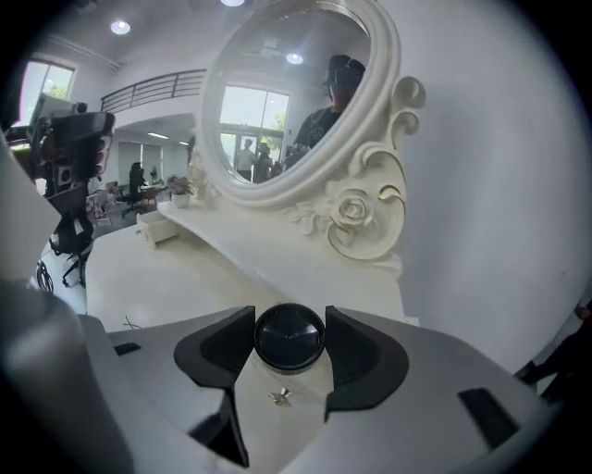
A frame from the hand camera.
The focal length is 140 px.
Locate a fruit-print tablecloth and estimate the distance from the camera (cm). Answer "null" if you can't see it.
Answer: null
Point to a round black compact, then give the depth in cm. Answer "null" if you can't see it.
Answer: 289,339, 8.9 cm
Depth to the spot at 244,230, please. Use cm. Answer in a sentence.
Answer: The estimated depth of the spot at 244,230 from the camera is 32.4 cm.
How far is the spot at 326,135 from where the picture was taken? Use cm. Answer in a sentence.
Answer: The estimated depth of the spot at 326,135 from the camera is 19.6 cm.
